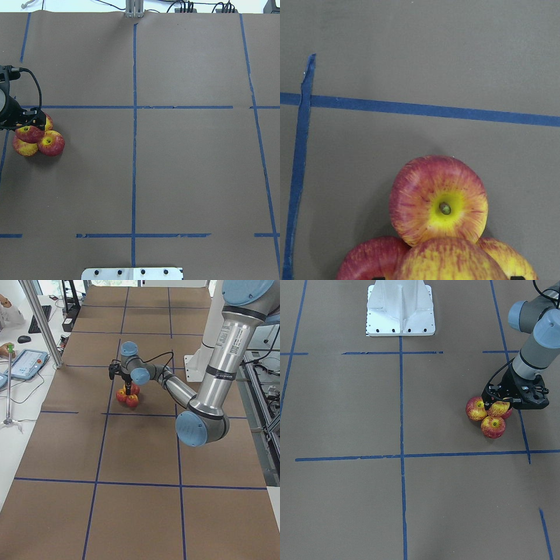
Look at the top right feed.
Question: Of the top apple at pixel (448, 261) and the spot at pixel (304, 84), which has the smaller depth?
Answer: The top apple at pixel (448, 261)

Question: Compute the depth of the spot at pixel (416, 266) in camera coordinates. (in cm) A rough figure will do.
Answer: 14 centimetres

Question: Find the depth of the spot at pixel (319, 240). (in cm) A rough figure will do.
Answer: 22 centimetres

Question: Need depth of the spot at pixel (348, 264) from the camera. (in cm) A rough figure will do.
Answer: 18 centimetres

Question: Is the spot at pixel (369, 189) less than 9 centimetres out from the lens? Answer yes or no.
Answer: No

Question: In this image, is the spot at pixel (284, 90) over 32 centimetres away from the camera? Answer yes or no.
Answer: No

